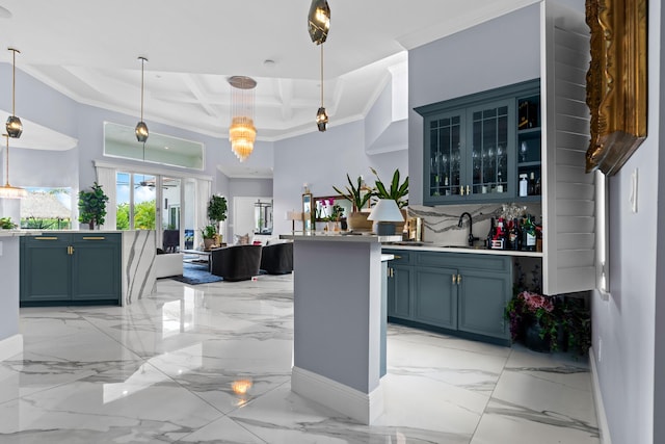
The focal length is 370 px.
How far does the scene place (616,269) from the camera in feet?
4.97

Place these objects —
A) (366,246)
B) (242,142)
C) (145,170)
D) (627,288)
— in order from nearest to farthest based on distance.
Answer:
(627,288) < (366,246) < (242,142) < (145,170)

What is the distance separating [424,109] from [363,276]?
2667mm

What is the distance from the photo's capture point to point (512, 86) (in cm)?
354

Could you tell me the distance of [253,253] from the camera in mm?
7438

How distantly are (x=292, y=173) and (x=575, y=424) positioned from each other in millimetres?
9072

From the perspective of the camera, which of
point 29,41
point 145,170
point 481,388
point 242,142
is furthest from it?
point 145,170

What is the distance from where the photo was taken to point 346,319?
2293mm

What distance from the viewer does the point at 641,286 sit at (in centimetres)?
108

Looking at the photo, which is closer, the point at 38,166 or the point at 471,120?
the point at 471,120

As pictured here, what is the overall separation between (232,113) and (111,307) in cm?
595

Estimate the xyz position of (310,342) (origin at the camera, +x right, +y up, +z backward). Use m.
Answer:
(-0.15, -0.80, -2.48)

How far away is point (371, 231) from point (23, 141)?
26.9 feet

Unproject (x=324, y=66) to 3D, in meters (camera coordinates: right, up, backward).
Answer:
(-0.10, 2.09, -5.02)

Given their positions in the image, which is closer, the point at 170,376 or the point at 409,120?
the point at 170,376

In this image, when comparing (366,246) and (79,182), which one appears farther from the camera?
(79,182)

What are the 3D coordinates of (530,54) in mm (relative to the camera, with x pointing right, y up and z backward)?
(1995, 1686, -3775)

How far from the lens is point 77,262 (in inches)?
203

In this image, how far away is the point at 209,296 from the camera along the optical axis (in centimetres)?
586

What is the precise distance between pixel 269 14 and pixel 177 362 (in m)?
3.39

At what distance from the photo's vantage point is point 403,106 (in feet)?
22.2

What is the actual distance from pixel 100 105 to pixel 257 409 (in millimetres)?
8147

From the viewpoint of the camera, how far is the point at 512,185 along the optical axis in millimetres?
3592
